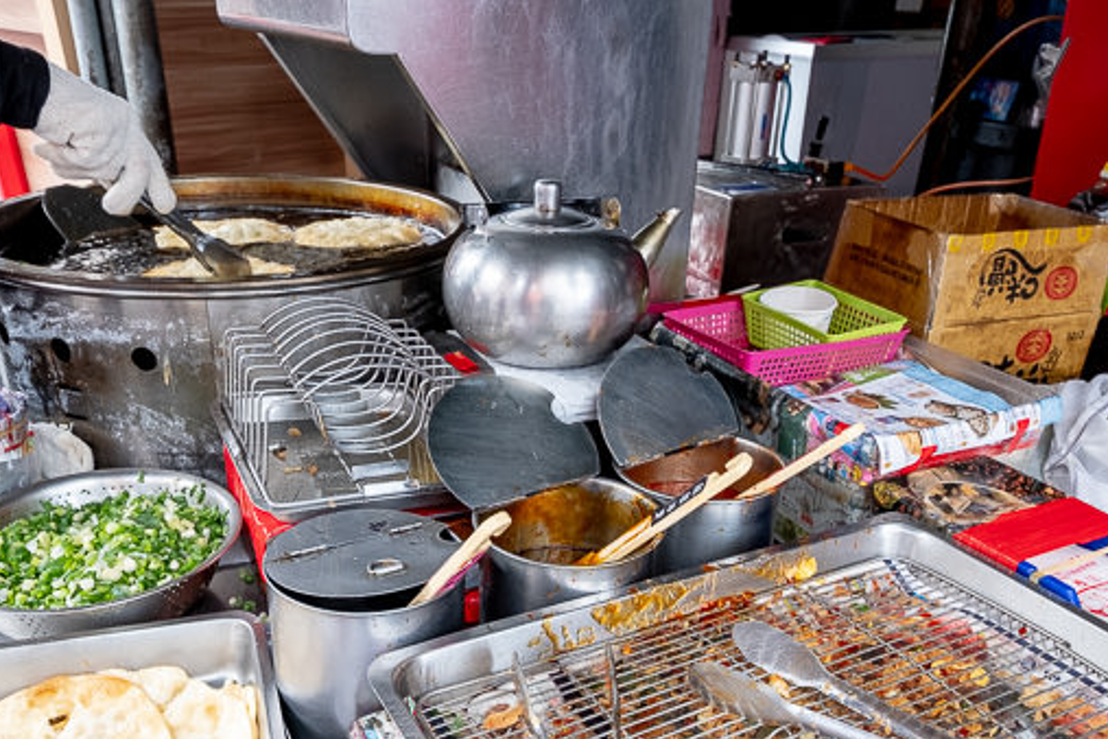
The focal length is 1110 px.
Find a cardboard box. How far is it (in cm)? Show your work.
Pixel: (982, 276)
Edge pixels: (835, 237), (1100, 307)
Apparent size = sqrt((1100 - 835)^2 + (307 - 237)^2) = 274 px
Actual size ≈ 31.0 cm
Distance = focal length * actual size / apparent size = 1110 * 31.0 / 274 = 125.6 cm
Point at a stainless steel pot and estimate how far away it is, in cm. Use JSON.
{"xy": [171, 324], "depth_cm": 106.0}
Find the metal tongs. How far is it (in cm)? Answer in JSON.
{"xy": [905, 726], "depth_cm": 69.9}
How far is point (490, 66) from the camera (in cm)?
112.5
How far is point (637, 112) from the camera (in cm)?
123.3
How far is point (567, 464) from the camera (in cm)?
90.3
